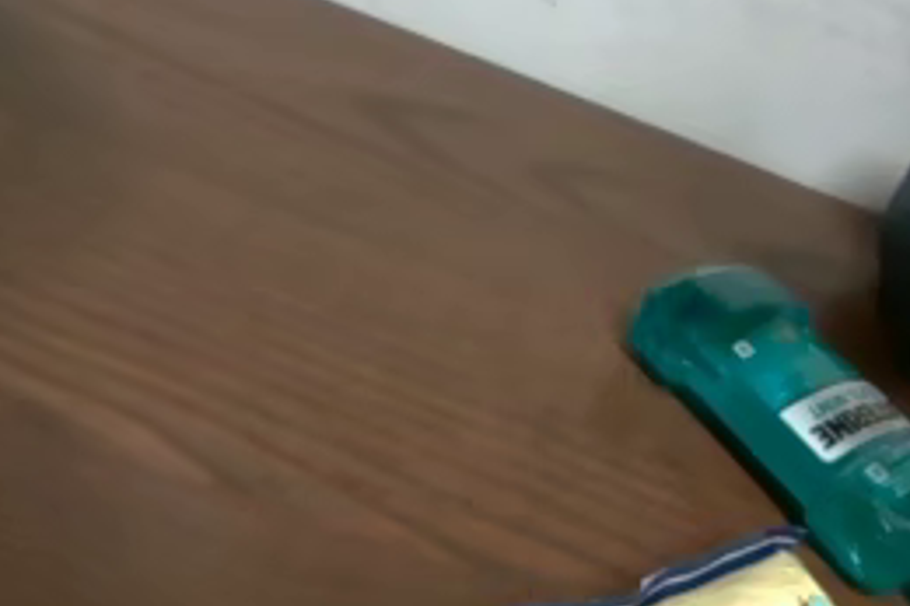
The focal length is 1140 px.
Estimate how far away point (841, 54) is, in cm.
59.8
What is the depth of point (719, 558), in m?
0.347
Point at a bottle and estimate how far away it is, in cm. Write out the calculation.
Position in the image: (880, 488)
Edges: (800, 521), (904, 417)
Span in the image = sqrt((904 - 800)**2 + (521 - 417)**2) = 147 px
True span ~ 5.3 cm
Distance from the camera = focal length * true span / span in the image = 1140 * 5.3 / 147 = 41.1 cm
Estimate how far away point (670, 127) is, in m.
0.625
